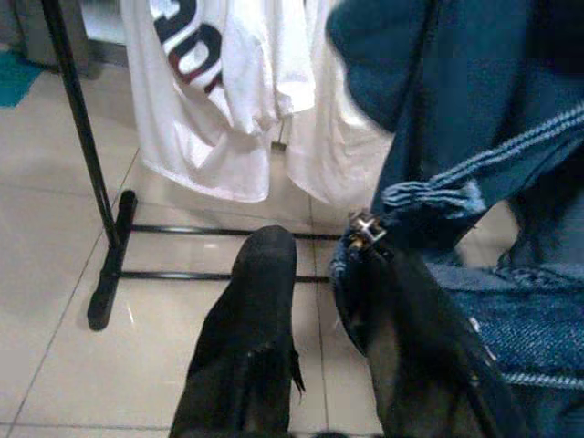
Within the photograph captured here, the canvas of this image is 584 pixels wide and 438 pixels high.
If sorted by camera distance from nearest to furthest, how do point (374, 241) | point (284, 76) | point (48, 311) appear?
point (374, 241) → point (284, 76) → point (48, 311)

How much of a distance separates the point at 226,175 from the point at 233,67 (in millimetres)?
205

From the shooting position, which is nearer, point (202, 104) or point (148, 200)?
point (202, 104)

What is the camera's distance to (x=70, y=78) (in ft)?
1.780

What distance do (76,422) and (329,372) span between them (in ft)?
1.437

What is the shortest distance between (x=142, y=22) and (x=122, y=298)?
0.505 meters

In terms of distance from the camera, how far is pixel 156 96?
57.0 centimetres

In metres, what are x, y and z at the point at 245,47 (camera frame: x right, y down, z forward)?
(-0.062, -0.209, 0.448)

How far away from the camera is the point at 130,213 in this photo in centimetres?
85.7

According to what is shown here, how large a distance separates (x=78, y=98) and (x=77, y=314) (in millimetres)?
404

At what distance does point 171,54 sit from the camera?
50.6cm

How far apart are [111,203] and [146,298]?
282 mm

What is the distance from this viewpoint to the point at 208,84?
1.639ft

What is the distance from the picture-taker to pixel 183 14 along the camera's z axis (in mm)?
473

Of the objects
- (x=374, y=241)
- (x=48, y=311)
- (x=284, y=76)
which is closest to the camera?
(x=374, y=241)

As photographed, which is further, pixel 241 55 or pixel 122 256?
pixel 122 256

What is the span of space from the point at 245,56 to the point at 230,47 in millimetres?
21

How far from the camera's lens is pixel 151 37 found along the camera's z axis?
1.718 ft

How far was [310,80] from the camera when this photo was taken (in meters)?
0.463

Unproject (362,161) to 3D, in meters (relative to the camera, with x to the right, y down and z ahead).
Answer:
(0.118, -0.103, 0.651)

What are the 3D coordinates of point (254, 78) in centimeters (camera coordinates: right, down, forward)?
(-5.3, -18.0, 46.9)

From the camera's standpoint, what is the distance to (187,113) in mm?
592
